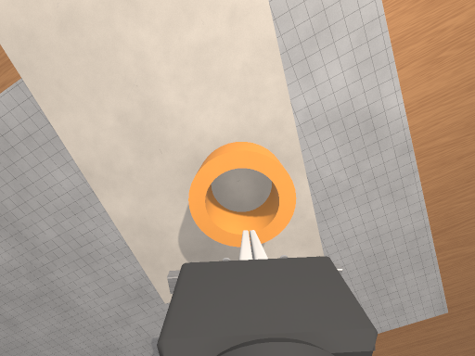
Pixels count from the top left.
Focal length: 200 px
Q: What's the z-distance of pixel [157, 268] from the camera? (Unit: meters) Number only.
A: 0.294
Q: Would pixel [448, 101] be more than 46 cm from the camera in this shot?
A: Yes.
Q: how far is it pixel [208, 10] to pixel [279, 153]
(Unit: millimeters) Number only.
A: 157
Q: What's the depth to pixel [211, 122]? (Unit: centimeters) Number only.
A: 22.1
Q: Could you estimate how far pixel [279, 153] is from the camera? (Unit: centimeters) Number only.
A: 23.3
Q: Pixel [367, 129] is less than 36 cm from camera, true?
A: Yes.
